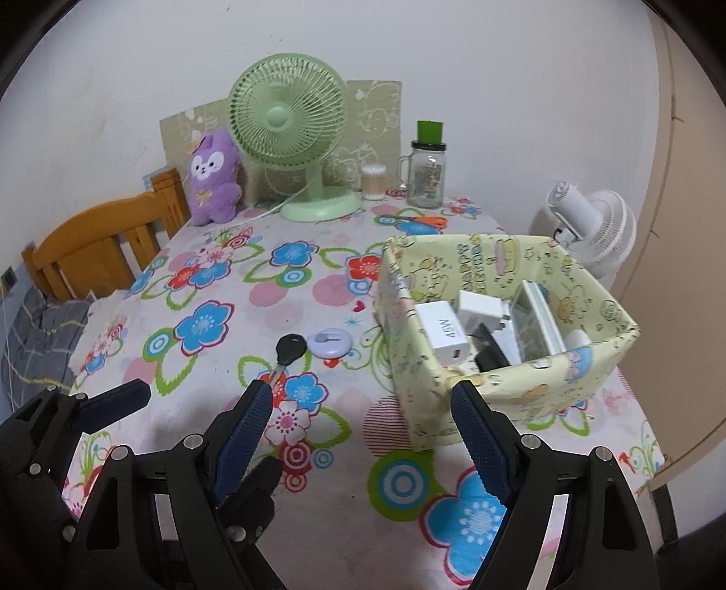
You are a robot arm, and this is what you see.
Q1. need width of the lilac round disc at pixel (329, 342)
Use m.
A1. 0.043 m.

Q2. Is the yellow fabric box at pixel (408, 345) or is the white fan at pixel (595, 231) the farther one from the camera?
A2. The white fan.

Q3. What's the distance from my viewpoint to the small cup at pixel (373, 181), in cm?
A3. 56.4 cm.

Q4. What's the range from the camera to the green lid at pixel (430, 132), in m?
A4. 0.447 m.

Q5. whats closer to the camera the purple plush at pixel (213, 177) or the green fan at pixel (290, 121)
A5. The green fan.

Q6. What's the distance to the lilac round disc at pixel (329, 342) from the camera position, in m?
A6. 0.272 m.

